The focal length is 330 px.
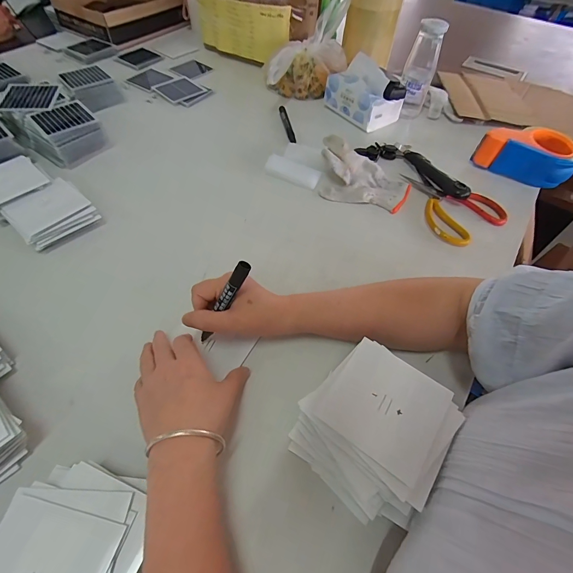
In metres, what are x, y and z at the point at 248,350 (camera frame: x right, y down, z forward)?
(-0.044, 0.075, 0.382)

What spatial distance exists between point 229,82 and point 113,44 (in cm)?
33.9

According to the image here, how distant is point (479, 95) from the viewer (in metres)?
0.740

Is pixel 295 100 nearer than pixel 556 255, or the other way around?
pixel 295 100

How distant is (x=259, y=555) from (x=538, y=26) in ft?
5.352

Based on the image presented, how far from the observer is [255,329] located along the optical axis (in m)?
0.352

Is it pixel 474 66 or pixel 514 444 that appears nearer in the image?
pixel 514 444

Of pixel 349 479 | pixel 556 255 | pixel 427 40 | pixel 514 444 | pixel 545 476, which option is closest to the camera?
pixel 545 476

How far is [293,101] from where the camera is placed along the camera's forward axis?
722 millimetres

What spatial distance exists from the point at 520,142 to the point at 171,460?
2.263ft

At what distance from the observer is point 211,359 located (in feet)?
1.245

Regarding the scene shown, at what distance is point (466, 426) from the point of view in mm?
274

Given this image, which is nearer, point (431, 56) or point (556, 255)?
point (431, 56)

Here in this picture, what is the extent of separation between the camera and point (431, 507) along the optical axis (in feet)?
0.802

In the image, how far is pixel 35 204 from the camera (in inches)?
18.35

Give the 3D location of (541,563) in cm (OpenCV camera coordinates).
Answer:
(13.7, 14.8, 17.6)

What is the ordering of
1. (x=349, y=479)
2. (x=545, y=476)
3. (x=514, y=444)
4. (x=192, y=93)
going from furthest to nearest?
(x=192, y=93), (x=349, y=479), (x=514, y=444), (x=545, y=476)

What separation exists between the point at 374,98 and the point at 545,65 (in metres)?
0.690

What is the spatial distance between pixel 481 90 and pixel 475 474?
0.852 meters

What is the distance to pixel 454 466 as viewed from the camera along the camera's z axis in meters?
0.254

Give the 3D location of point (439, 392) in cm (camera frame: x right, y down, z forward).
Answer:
(13.4, 9.3, 28.8)

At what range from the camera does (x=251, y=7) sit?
0.712 metres

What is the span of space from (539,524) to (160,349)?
0.328 meters
